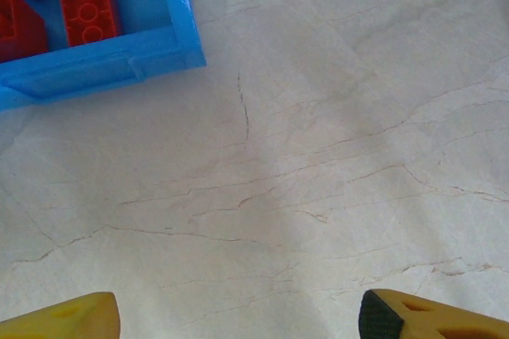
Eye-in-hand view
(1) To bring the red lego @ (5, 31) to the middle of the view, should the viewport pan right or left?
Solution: left
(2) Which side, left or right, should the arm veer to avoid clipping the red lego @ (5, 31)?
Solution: right
